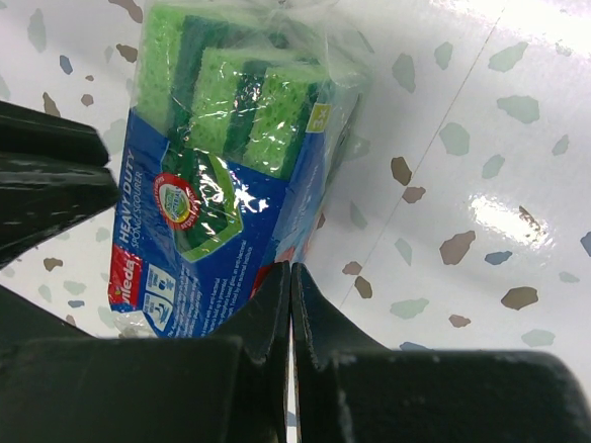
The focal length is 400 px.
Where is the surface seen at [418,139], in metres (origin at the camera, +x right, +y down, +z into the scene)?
(0.054, -0.036, 0.176)

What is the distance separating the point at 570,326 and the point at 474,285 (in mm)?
48

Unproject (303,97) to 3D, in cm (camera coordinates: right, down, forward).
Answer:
(0.2, -3.4, 11.1)

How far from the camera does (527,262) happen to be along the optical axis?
0.597ft

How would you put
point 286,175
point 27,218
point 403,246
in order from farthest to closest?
point 403,246, point 286,175, point 27,218

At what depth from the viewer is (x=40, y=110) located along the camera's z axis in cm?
23.0

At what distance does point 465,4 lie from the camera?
152 millimetres

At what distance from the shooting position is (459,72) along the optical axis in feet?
0.53

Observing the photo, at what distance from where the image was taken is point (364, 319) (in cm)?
22.0

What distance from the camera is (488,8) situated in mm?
150

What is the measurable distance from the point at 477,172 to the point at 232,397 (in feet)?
0.55

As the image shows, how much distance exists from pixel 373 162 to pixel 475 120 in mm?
46

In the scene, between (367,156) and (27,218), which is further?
(367,156)

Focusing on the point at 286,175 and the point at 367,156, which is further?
the point at 367,156

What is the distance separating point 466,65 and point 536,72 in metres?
0.03

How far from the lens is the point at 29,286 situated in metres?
0.30

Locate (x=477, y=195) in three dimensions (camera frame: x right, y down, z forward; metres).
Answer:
(0.081, -0.012, 0.177)

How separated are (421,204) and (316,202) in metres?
0.06

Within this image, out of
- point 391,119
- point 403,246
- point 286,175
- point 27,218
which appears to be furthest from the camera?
point 403,246

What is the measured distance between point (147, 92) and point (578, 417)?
128 mm

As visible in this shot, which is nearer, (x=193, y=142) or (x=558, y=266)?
(x=193, y=142)

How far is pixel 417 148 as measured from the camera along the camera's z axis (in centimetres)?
17.7

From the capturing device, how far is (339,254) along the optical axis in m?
0.21
